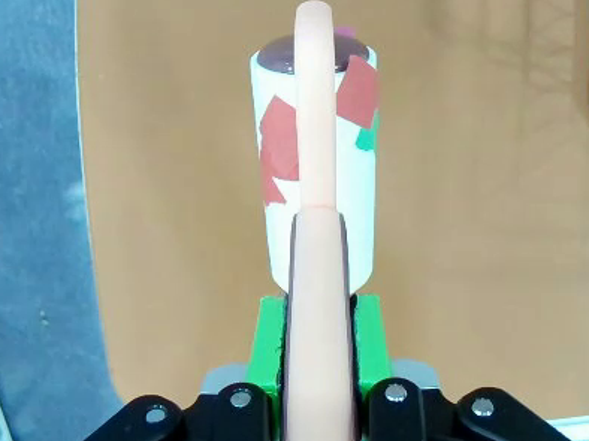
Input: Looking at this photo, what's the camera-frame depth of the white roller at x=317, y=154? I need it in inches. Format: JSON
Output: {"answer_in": 5.7}
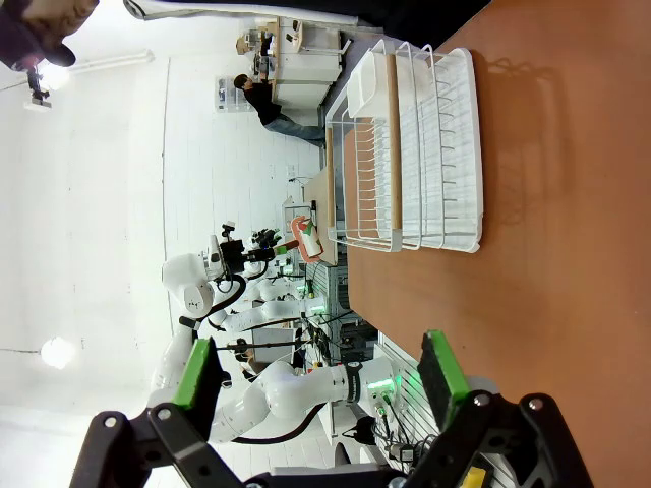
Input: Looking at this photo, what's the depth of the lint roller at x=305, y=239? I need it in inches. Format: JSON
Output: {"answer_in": 40.9}
